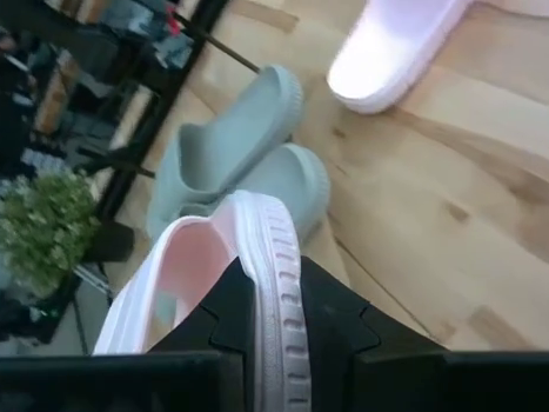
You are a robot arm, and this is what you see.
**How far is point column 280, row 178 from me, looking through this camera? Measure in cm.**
The depth is 33.4cm.

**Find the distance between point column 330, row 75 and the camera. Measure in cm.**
Estimated at 37.5cm.

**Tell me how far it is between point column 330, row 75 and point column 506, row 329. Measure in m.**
Close to 0.254m.

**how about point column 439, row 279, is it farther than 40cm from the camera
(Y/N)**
N

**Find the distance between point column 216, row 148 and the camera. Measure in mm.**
Somewhere near 401mm.

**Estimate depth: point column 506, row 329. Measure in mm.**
About 261mm.

